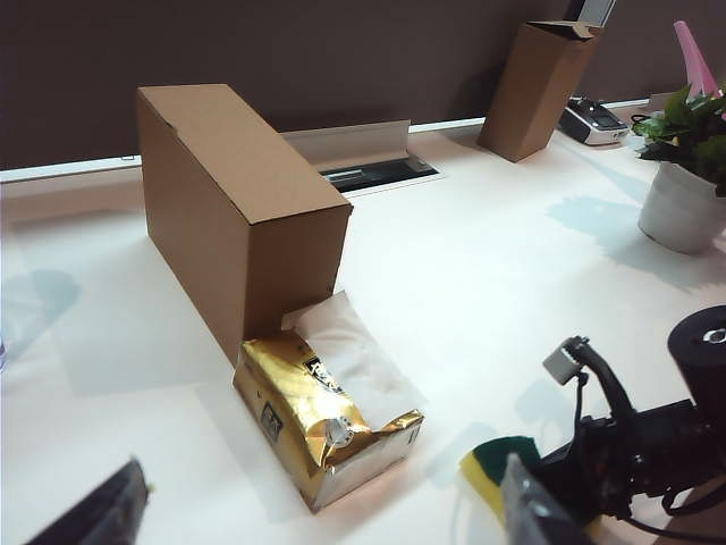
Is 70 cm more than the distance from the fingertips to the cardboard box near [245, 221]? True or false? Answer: true
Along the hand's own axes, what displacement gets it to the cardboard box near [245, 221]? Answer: 8.5 cm left, 6.7 cm down, 27.6 cm forward
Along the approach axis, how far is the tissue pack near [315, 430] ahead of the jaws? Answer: 21.1 cm
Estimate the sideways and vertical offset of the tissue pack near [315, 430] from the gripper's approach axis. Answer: 3.5 cm left, 20.5 cm down
